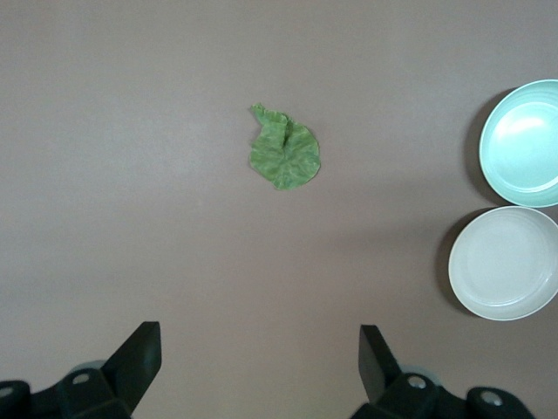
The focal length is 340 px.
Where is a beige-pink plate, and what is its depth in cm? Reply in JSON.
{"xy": [506, 262], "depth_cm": 57.3}
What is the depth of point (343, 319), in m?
0.60
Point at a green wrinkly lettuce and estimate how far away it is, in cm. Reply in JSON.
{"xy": [284, 150], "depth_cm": 54.9}
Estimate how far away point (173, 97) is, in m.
0.55
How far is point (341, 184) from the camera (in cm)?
56.4
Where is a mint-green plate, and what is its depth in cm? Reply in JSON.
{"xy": [523, 142], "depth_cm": 54.3}
